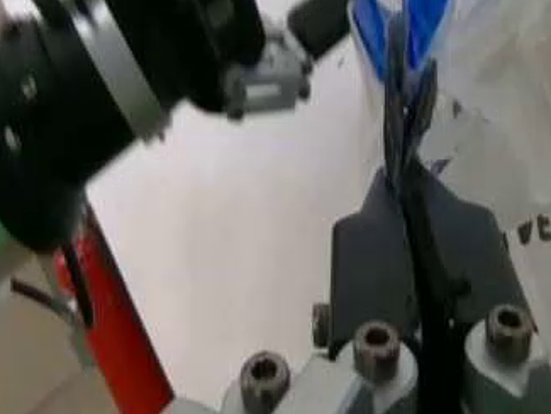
Operator: how far away is pixel (472, 219) from the camera in this shot
Roughly is fine.
Robot: 114 mm
Operator: Let me know whether pixel (489, 399) is farther from the camera than 40 mm.
Robot: Yep
Operator: How far from the camera would you say pixel (228, 236) is? Roughly is fine.
Robot: 767 mm
Operator: Looking at this photo, is pixel (117, 355) or pixel (324, 138) farther from where the picture was taken?
Robot: Pixel (117, 355)
Operator: Given 330 mm, is pixel (60, 34) nearer the camera than that?
Robot: Yep
Operator: Tell me the distance from the viewpoint to pixel (294, 201). Roughly is fine.
Robot: 671 mm
